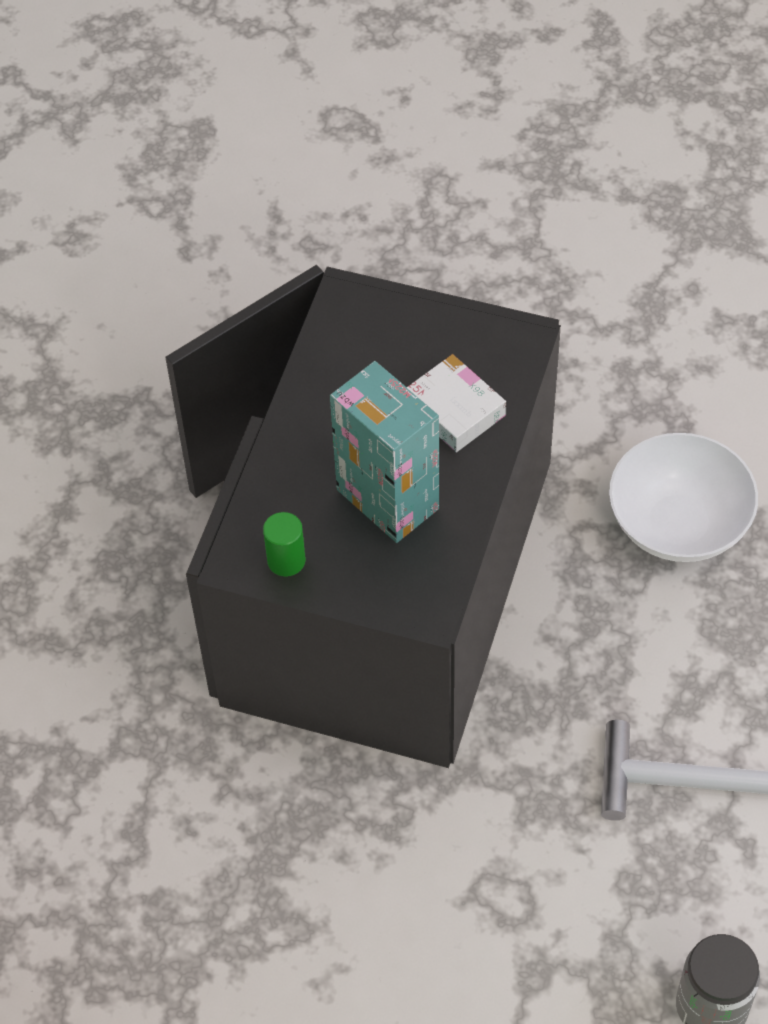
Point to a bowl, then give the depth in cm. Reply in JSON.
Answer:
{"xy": [683, 496], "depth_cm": 258.5}

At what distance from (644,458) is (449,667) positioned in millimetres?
493

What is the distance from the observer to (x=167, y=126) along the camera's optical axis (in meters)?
2.927

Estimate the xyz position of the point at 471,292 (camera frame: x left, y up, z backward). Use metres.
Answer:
(-0.112, 0.280, -2.763)

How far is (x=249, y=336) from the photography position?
2432 mm

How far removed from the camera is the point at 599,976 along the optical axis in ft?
7.451

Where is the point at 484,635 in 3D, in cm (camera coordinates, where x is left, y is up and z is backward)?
(-11.1, -13.7, -239.7)

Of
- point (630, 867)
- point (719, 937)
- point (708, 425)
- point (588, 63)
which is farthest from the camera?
point (588, 63)

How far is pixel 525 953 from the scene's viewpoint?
228.6 cm

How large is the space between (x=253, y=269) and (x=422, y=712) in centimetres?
74.4

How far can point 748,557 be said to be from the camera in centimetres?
254.2

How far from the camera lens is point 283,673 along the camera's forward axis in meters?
2.333

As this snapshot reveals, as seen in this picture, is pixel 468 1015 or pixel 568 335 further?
pixel 568 335

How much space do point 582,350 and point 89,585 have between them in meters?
0.681

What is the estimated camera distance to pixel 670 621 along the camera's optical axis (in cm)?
249.8

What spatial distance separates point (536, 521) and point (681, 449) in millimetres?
193

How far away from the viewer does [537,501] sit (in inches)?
101.72

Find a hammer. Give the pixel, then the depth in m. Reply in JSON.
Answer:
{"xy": [662, 774], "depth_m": 2.368}

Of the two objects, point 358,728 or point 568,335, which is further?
point 568,335
